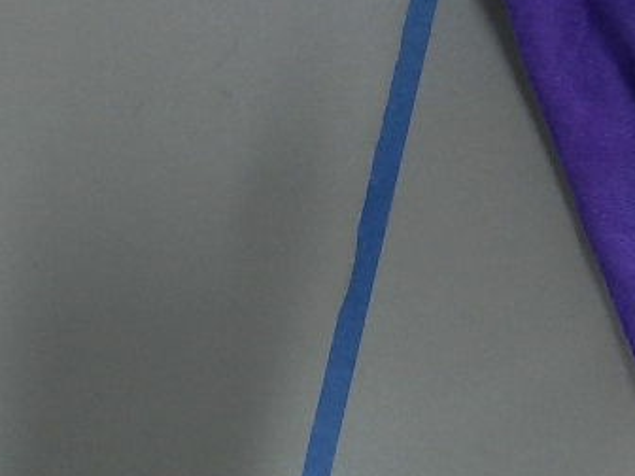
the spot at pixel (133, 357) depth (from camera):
32 cm
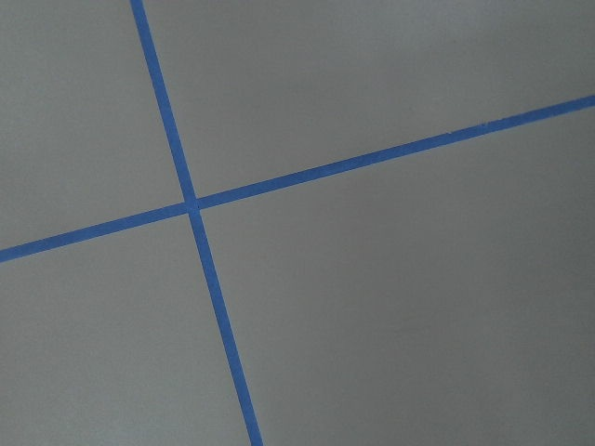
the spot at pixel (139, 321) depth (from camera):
36 cm
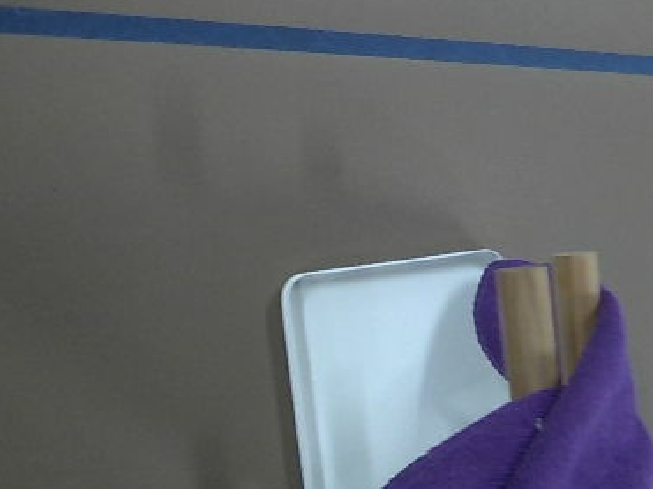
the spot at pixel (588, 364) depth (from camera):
23 cm
